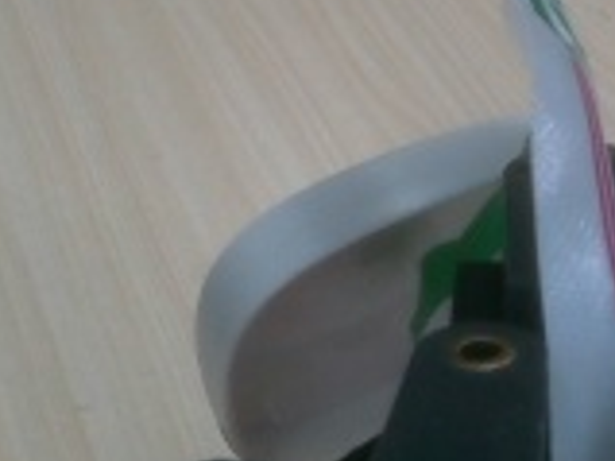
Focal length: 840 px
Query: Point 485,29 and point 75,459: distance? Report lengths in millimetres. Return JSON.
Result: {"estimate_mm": 250}
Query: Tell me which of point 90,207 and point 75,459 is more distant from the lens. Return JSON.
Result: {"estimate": "point 90,207"}
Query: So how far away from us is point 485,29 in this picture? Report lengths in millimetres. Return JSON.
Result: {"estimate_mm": 394}
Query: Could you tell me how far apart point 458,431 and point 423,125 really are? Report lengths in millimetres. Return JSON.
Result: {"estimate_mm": 307}
